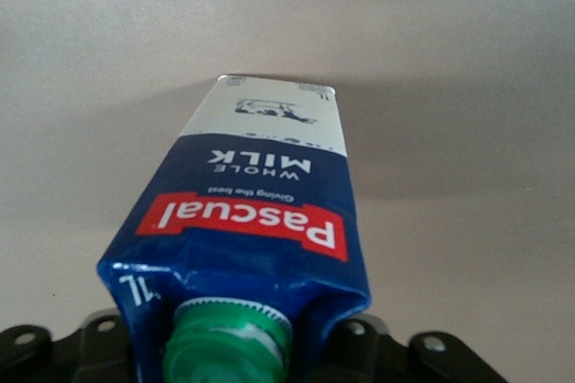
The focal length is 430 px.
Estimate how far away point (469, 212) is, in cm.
29.2
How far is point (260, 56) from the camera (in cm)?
26.5
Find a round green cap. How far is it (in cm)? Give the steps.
Pixel: (227, 352)
Edge pixels: (166, 350), (289, 350)
Size in pixels = 289 - 166 = 123 px
True size: about 2.9 cm
Distance from the camera = focal length * true size / size in pixels = 430 * 2.9 / 123 = 10.1 cm
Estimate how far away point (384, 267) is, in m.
0.313
